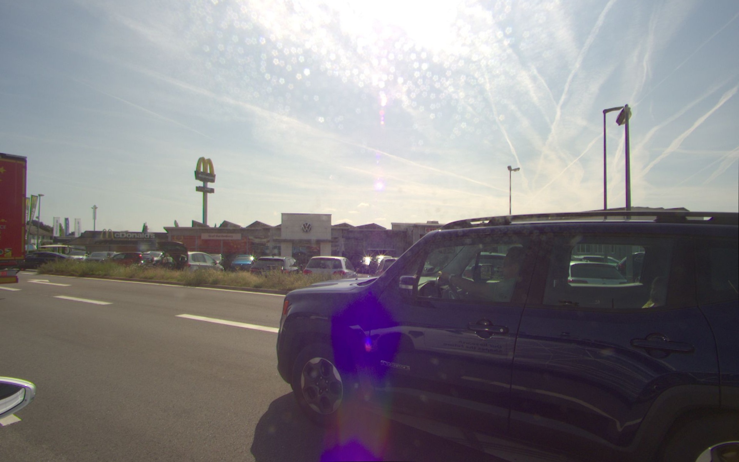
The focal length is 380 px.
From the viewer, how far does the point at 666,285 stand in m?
2.77

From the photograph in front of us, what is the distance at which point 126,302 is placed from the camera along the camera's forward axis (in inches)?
383

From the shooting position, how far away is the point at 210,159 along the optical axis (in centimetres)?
5208

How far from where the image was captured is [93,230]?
5045 cm

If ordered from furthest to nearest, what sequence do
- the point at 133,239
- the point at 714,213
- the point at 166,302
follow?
1. the point at 133,239
2. the point at 166,302
3. the point at 714,213

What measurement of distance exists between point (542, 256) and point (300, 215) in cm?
3229

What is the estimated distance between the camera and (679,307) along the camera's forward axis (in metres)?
2.72

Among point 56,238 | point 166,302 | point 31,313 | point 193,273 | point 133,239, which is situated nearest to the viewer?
point 31,313

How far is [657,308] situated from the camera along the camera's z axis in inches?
115

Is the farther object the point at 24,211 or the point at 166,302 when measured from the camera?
the point at 24,211

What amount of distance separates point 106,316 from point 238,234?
29.2 metres

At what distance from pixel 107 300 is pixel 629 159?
12.8 meters

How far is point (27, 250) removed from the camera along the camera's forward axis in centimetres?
1099

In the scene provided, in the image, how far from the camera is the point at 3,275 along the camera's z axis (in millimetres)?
10750

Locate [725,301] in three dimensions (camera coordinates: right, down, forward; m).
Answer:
(1.78, 0.30, 1.89)

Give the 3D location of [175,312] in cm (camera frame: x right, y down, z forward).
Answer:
(-427, 158, 830)

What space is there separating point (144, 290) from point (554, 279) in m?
13.0

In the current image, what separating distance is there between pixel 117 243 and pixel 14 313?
49.0m

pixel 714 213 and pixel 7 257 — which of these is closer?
pixel 714 213

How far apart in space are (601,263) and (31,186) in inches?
571

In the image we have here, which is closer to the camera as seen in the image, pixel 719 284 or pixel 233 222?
pixel 719 284

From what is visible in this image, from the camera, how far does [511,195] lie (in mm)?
38024

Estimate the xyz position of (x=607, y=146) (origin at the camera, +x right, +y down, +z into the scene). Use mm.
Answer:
(10911, -4024, 17351)
